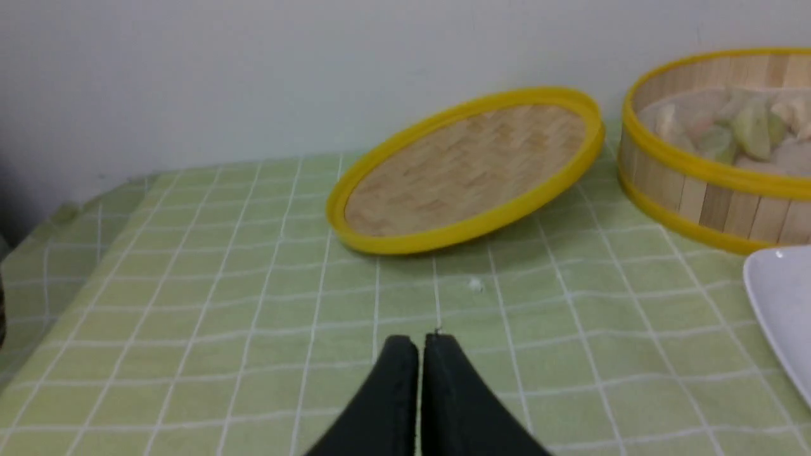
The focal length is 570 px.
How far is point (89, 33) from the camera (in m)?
0.587
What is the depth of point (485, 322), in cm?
41.9
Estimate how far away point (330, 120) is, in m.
0.651
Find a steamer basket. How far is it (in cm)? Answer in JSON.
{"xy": [463, 173], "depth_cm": 56.0}
